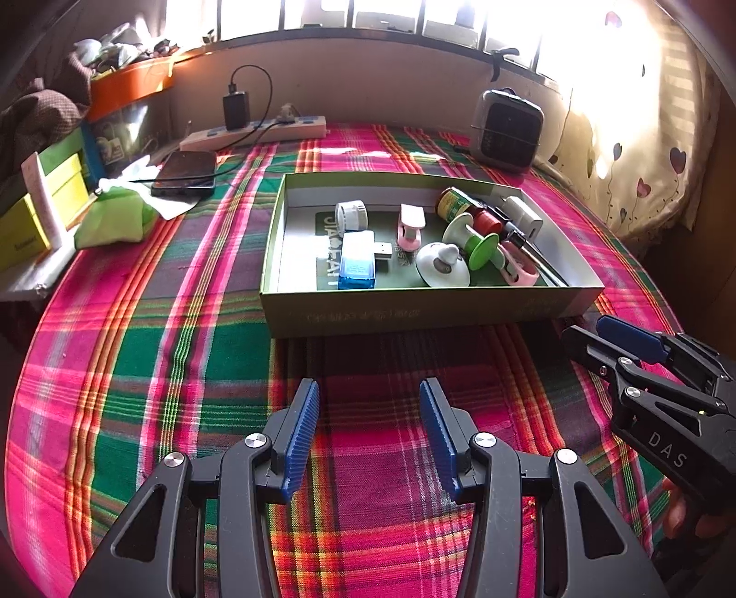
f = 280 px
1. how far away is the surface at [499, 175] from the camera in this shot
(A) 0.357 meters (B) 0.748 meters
A
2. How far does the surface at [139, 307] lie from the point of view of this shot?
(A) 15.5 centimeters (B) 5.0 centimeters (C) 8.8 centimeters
A
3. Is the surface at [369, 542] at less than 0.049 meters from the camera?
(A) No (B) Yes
A
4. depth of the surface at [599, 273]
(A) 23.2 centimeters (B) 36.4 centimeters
A
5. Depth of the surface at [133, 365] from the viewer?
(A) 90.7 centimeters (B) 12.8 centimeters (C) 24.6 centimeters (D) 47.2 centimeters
B
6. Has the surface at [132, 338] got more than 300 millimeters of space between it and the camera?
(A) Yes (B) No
B
